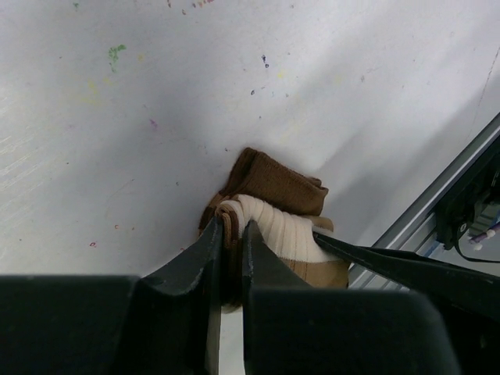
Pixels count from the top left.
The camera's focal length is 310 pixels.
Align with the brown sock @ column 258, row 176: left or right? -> I'm going with right.
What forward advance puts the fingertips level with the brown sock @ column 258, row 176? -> Close to 26 mm.
